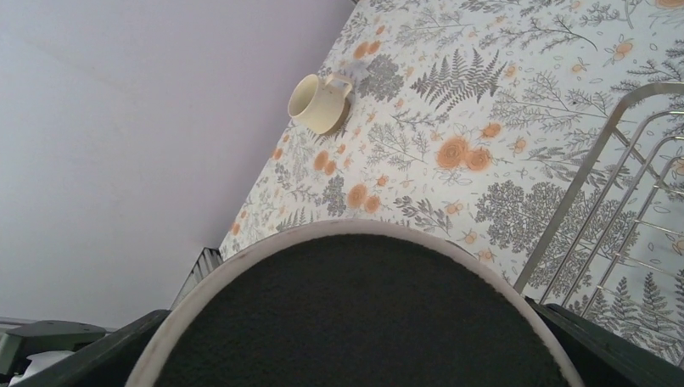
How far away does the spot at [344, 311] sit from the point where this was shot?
7.9cm.
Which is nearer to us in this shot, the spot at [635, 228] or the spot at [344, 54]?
The spot at [635, 228].
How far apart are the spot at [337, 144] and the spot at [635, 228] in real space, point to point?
47.0cm.
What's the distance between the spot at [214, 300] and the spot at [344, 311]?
2.7cm.
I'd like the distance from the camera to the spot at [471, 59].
50.5cm.
